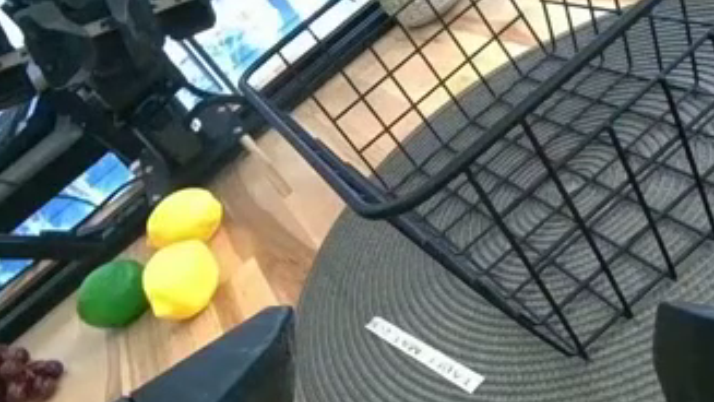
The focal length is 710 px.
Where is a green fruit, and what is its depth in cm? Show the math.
Pixel: (110, 304)
Opposite edges: (112, 263), (112, 326)
Span in the image = 326 - 263 = 63 px
Actual span ≈ 5.3 cm
Distance = focal length * actual span / span in the image = 710 * 5.3 / 63 = 59.7 cm
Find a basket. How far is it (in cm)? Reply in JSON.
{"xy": [557, 129], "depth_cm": 44.0}
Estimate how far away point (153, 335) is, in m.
0.549
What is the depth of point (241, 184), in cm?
67.6
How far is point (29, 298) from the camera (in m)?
0.734
